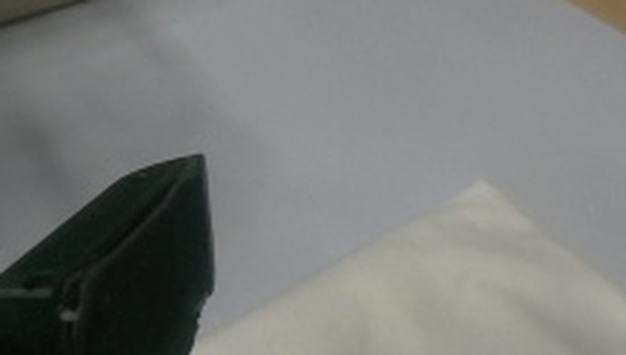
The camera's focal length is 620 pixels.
the point at column 530, row 256 depth value	240 millimeters
the point at column 164, row 342/the point at column 10, row 21 closer to camera	the point at column 164, row 342
more distant of the point at column 604, row 324 / the point at column 132, row 135	the point at column 132, row 135
estimated 3D distance, the point at column 132, row 135 to the point at column 530, row 256	216 millimeters
the point at column 513, row 27 observed depth	389 millimeters
